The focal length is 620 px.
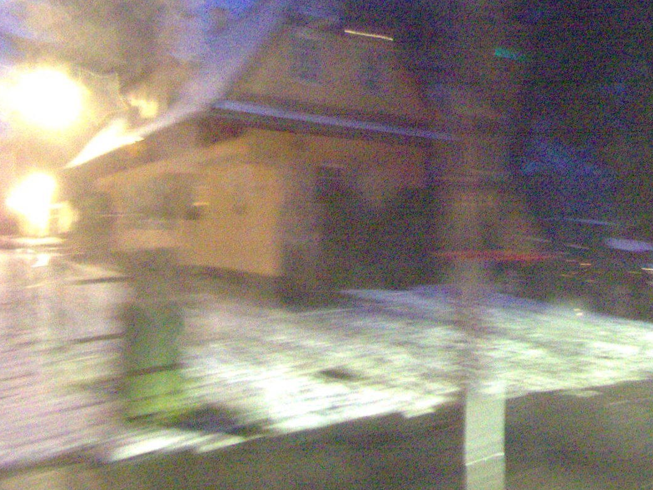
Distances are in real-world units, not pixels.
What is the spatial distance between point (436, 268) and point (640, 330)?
5803 mm

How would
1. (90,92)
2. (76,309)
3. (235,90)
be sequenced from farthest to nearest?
(90,92), (235,90), (76,309)

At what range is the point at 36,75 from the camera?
139 feet

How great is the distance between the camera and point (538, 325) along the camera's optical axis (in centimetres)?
879

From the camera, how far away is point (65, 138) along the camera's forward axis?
42.1 m

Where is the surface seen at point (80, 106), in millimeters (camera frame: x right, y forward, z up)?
(-15616, 41098, 8556)

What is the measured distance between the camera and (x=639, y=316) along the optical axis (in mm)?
9824

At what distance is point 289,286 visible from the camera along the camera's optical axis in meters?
14.1

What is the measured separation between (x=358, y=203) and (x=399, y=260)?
153 cm

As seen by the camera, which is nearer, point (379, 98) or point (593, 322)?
point (593, 322)

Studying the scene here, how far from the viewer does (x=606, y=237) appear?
1034 centimetres

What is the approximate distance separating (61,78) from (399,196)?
34.4 meters

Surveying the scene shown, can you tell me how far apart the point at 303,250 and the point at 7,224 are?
7.76 meters

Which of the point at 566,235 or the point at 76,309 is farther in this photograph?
the point at 566,235

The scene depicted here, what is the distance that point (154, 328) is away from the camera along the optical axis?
8.94m

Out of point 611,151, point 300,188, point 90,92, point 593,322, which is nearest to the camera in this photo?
point 593,322

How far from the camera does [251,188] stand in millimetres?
15748

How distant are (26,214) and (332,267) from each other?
239 inches

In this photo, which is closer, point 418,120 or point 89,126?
point 418,120

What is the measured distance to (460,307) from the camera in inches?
398

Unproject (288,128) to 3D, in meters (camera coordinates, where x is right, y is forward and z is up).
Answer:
(-0.86, 14.18, 2.58)

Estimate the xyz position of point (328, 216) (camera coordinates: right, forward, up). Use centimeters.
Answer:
(6, 1275, 58)

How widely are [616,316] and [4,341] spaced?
8.83 meters
